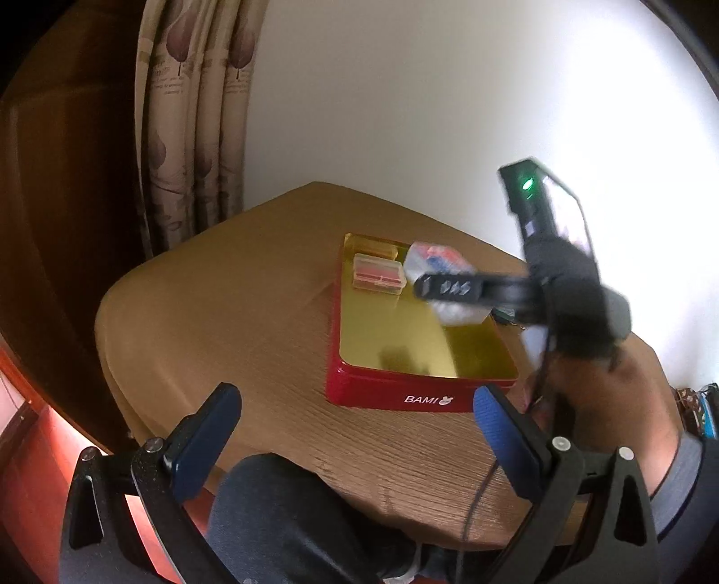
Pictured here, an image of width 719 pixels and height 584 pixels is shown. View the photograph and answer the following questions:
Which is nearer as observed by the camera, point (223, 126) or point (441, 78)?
point (441, 78)

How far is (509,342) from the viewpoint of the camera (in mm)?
390

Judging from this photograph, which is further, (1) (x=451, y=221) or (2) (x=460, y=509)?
(1) (x=451, y=221)

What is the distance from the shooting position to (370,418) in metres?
0.254

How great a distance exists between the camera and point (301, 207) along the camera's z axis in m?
0.573

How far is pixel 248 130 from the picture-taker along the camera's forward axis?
73.4 cm

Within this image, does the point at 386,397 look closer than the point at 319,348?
Yes

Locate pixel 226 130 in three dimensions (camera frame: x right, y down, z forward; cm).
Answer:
(-40.9, -54.5, 67.2)

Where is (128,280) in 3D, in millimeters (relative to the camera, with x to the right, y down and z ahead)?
(-331, -35, 301)

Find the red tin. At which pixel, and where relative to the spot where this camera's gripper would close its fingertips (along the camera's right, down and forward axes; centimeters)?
(382,398), offset (2.2, 4.4, 9.6)

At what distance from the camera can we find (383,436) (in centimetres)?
24.2

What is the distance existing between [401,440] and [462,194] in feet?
1.904

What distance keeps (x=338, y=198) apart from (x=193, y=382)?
55.2cm

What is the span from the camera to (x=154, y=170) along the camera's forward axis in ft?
1.602

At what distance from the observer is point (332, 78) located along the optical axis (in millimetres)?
554

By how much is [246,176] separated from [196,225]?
9.51 inches

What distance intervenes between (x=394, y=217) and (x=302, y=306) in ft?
1.270

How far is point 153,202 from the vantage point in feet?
1.762
